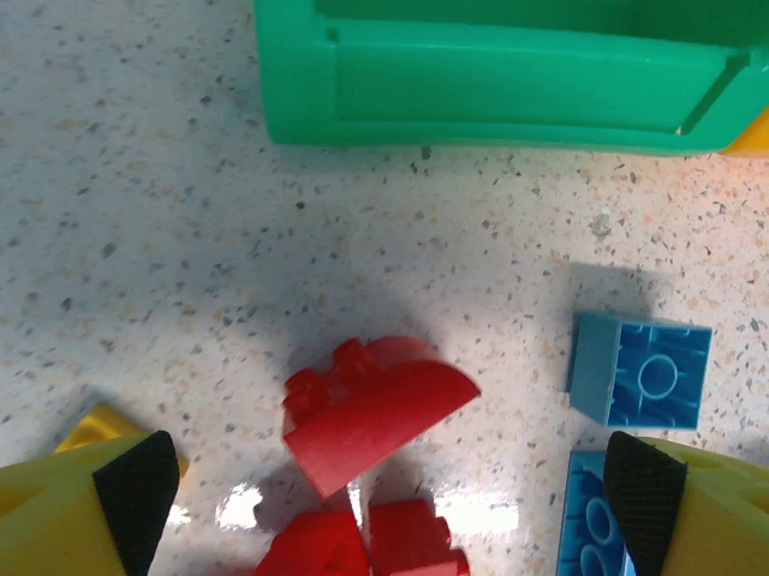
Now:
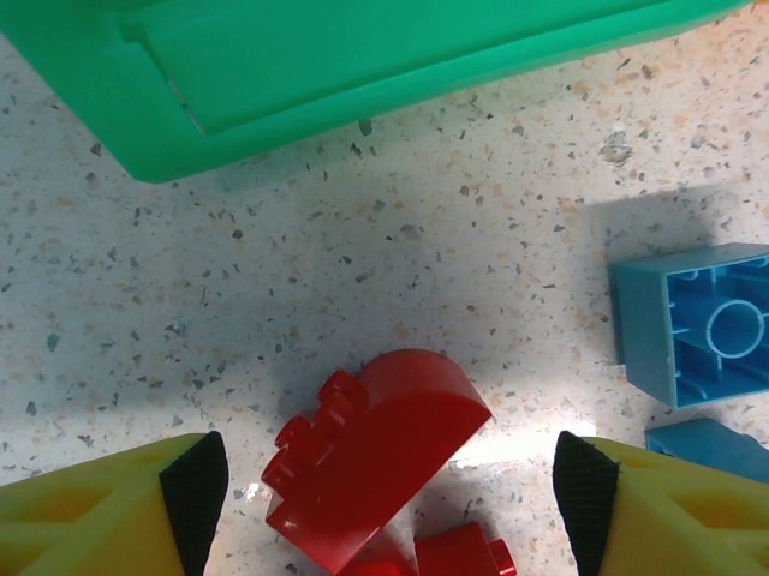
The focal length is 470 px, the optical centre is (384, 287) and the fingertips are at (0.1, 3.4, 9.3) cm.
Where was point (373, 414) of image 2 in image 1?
[390, 371]
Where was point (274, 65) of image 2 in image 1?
[409, 87]
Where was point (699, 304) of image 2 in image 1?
[636, 354]
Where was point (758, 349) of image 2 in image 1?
[668, 398]
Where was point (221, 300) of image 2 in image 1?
[270, 255]
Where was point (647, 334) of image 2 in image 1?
[595, 366]
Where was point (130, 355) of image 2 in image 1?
[174, 280]
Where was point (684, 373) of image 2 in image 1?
[615, 403]
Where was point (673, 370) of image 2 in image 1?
[610, 397]
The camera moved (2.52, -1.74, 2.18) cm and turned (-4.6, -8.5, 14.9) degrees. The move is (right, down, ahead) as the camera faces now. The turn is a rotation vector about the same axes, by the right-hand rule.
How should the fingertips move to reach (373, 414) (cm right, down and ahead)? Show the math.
Match in image 1: (390, 371)
Lens distortion: small
With the camera's turn undone = (390, 371) rotated by (4.6, 8.5, -14.9) degrees = (476, 320)
Parallax in x = 476 - 373 = 103 px
Pixels from centre = 476 - 384 = 92 px
Depth = (focal length · move right - pixels from centre · move ahead) / parallax = (470 · 2.52 - 92 · 2.18) / 103 = (1184.4 - 200.56) / 103 = 983.84 / 103 = 9.6 cm
Right of the camera = (x - centre x) · depth / focal length = (373 - 384) · 9.6 / 470 = -0.2 cm
Down from the camera = (y - centre y) · depth / focal length = (414 - 287) · 9.6 / 470 = 2.6 cm
From the fingertips = (right, down, depth) - fingertips = (-0.2, 2.6, 9.6) - (0.1, 3.4, 9.3) = (-0.3, -0.8, 0.3) cm
Is that point where the fingertips would close? maybe
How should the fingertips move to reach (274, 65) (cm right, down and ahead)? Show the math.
Match in image 1: (409, 87)
Lens distortion: small
With the camera's turn undone = (409, 87) rotated by (4.6, 8.5, -14.9) degrees = (421, 30)
Parallax in x = 421 - 274 = 147 px
Pixels from centre = 421 - 384 = 37 px
Depth = (focal length · move right - pixels from centre · move ahead) / parallax = (470 · 2.52 - 37 · 2.18) / 147 = (1184.4 - 80.66) / 147 = 1103.74 / 147 = 7.5 cm
Right of the camera = (x - centre x) · depth / focal length = (274 - 384) · 7.5 / 470 = -1.8 cm
Down from the camera = (y - centre y) · depth / focal length = (65 - 287) · 7.5 / 470 = -3.5 cm
From the fingertips = (right, down, depth) - fingertips = (-1.8, -3.5, 7.5) - (0.1, 3.4, 9.3) = (-1.9, -6.9, -1.8) cm
Is that point where the fingertips would close? no
